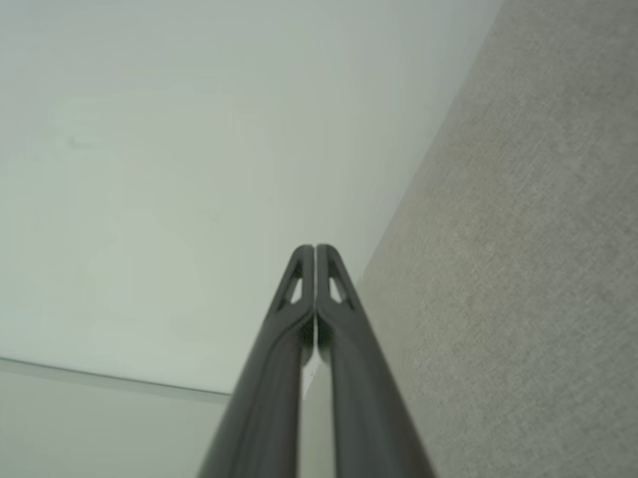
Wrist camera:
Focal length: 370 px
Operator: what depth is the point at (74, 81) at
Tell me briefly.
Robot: The point at (74, 81) sits 21.8 inches from the camera.
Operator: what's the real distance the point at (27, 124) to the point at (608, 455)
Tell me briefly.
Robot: The real-world distance between the point at (27, 124) and the point at (608, 455) is approximately 32.1 inches.
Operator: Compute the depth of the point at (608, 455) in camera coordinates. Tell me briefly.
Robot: Seen from the camera, the point at (608, 455) lies at a depth of 5.8 inches.
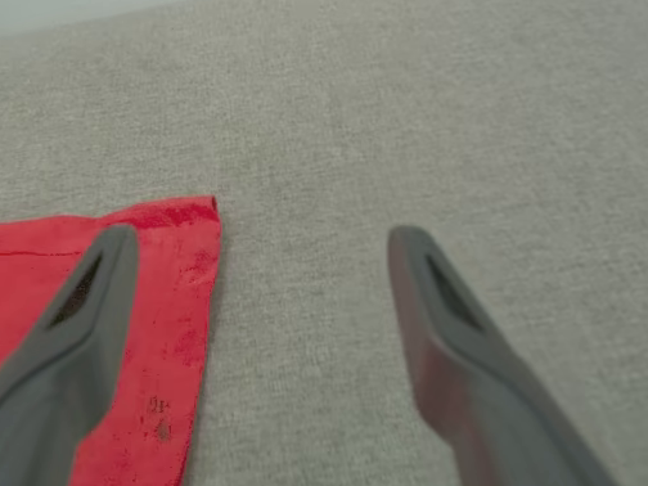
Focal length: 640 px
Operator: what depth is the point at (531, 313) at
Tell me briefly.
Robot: The point at (531, 313) sits 7.9 inches from the camera.
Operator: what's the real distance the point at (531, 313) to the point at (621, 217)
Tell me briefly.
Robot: The real-world distance between the point at (531, 313) and the point at (621, 217) is approximately 2.1 inches.
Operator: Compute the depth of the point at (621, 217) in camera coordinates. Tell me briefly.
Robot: Seen from the camera, the point at (621, 217) lies at a depth of 8.8 inches.
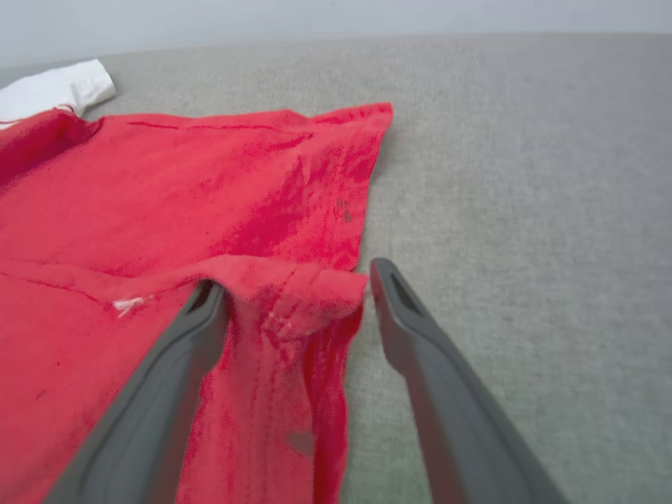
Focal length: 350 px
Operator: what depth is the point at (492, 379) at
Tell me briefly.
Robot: The point at (492, 379) sits 5.0 inches from the camera.
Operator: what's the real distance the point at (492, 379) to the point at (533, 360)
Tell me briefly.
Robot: The real-world distance between the point at (492, 379) and the point at (533, 360) is approximately 0.7 inches.
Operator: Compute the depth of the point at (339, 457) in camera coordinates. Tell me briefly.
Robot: Seen from the camera, the point at (339, 457) lies at a depth of 4.5 inches.
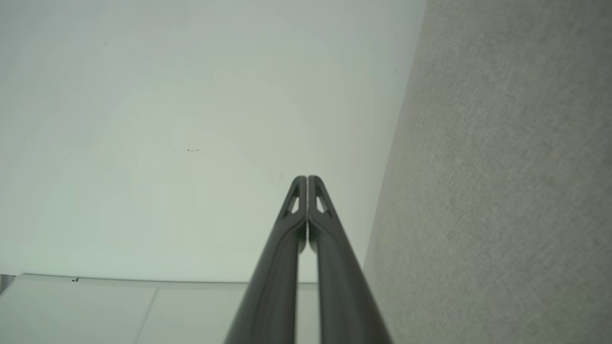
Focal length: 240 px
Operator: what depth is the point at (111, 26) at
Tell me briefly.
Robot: The point at (111, 26) sits 20.0 inches from the camera.
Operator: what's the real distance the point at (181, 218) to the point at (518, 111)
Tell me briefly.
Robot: The real-world distance between the point at (181, 218) and the point at (518, 111) is approximately 35.9 inches.
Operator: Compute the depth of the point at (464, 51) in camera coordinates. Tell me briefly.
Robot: Seen from the camera, the point at (464, 51) lies at a depth of 8.2 inches.
